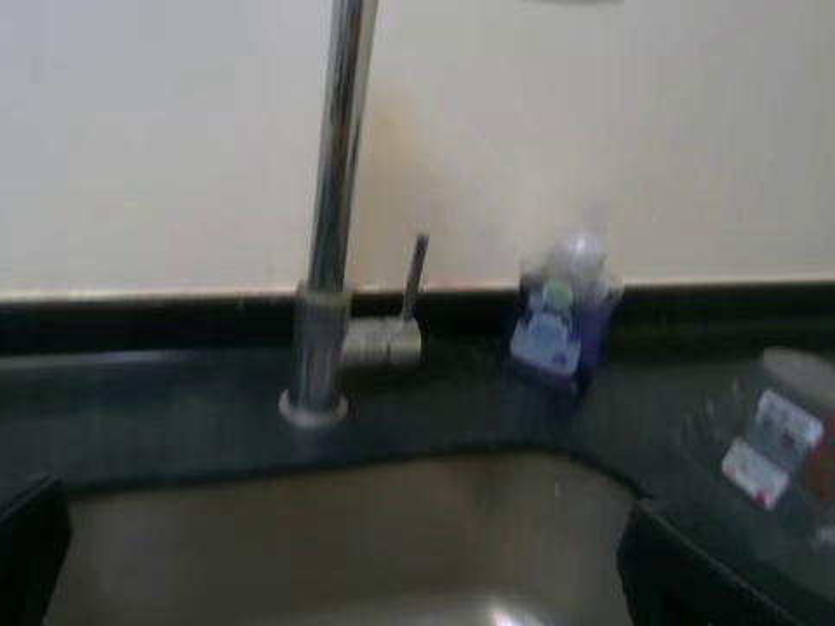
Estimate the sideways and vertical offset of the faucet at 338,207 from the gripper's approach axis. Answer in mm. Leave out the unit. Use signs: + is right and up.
-9, -29
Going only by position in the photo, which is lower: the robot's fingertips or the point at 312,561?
the point at 312,561
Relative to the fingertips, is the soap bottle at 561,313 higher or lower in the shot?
higher
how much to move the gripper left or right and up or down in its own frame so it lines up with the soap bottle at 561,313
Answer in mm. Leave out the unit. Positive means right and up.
167, -138
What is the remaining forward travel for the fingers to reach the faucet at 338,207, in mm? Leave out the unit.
257
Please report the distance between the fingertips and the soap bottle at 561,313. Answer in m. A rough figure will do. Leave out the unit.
0.40
